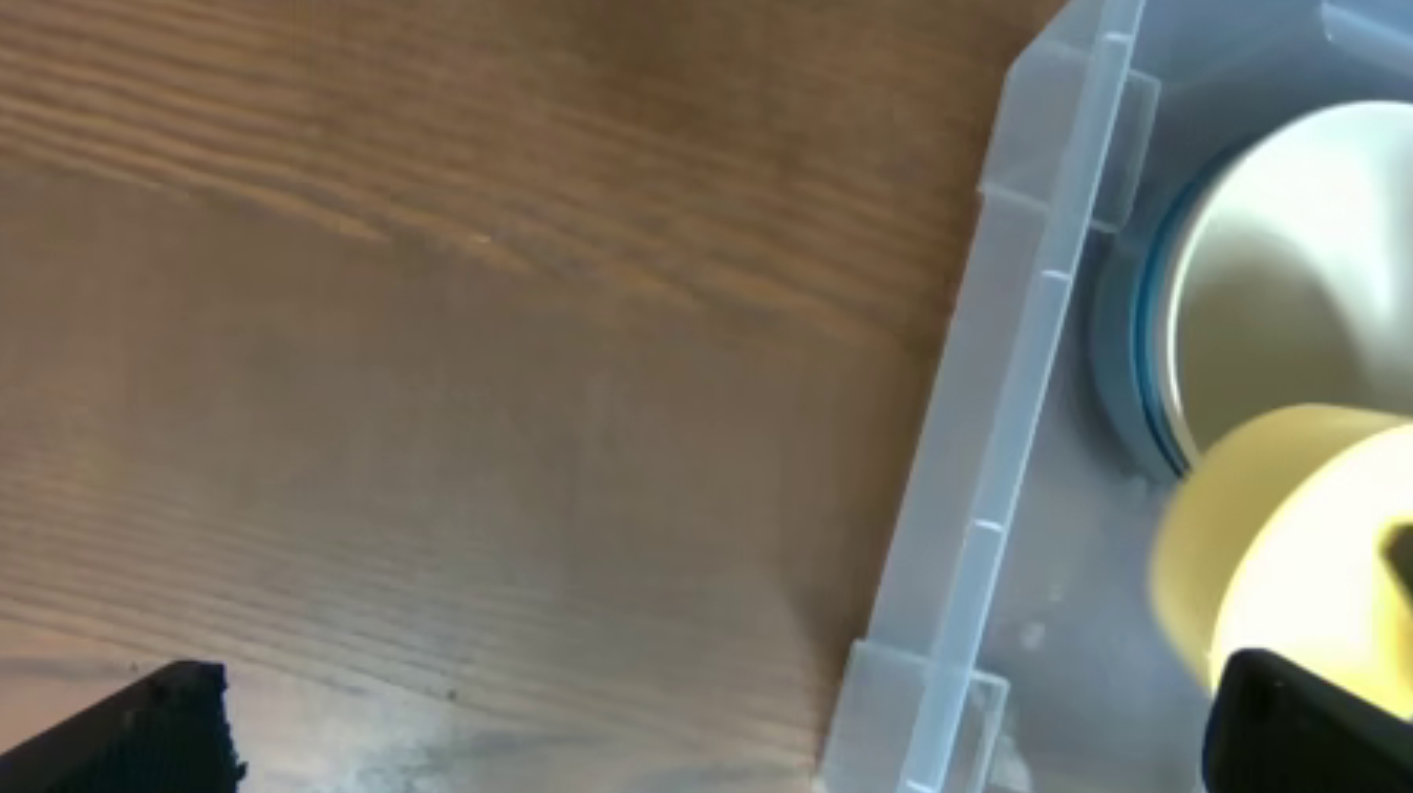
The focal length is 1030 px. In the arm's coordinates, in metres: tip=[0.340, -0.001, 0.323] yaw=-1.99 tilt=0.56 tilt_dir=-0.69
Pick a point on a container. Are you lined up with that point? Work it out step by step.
Container: at (1269, 4)
Where the gripper would land: (559, 492)
Gap right in the image ~ 0.264 m
Gap up in the image ~ 0.191 m
Image right, in the arm's axes = (cos(yaw), sin(yaw)) = (cos(-1.99), sin(-1.99)) = (-0.407, -0.913)
Image up, in the arm's axes = (-sin(yaw), cos(yaw)) = (0.913, -0.407)
Move = gap right * image right + gap up * image up = 0.264 * (-0.407, -0.913) + 0.191 * (0.913, -0.407) = (0.067, -0.319) m
New position = tip + move = (0.340, -0.001) + (0.067, -0.319) = (0.407, -0.320) m
Distance to move = sqrt(0.067**2 + (-0.319)**2) = 0.326 m
Lined up (within 0.02 m)? 0.326 >= 0.02, so no
